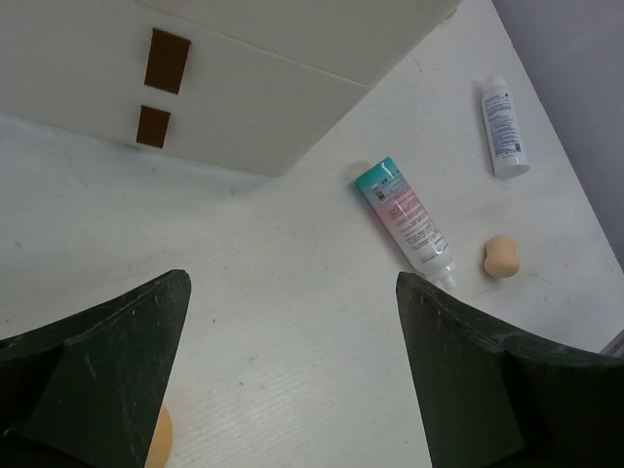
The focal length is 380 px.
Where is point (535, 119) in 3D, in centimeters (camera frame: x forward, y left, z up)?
(64.0, -39.1, 20.0)

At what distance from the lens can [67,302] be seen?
0.27 metres

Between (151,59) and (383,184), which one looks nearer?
(151,59)

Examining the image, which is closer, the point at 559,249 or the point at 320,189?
the point at 320,189

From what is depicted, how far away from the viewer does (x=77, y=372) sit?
0.260 ft

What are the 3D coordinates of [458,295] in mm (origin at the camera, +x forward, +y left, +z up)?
(447, -181, -68)

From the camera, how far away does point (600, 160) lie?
2.202 ft

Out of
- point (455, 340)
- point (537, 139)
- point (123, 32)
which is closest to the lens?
point (455, 340)

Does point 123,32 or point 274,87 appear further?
point 274,87

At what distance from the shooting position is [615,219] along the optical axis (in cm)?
67.4

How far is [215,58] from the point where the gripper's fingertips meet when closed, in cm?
14.8

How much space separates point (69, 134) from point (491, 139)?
51.5 cm

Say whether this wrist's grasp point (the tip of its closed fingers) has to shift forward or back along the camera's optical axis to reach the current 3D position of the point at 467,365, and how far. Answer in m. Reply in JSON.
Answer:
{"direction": "back", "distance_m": 0.064}

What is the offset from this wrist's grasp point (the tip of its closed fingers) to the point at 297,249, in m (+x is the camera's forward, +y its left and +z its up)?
(0.218, 0.001, 0.006)

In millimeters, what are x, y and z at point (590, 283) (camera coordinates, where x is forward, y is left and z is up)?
(580, -438, -70)

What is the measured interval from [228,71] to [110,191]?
0.478ft

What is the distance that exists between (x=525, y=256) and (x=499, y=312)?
0.345 feet

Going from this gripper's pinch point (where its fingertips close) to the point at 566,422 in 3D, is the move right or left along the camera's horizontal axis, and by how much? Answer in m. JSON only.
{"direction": "right", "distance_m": 0.044}

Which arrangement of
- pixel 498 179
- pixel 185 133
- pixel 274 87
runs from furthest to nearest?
pixel 498 179
pixel 185 133
pixel 274 87

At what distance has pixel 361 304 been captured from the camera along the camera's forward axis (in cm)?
38.3

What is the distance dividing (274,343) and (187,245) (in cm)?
11.2

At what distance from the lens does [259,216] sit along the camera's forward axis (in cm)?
35.8

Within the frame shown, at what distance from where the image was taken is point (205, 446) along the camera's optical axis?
28.6 cm

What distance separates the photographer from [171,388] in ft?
0.94

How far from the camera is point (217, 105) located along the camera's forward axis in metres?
0.26

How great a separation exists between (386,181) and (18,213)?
1.030 feet

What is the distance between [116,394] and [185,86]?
204 mm
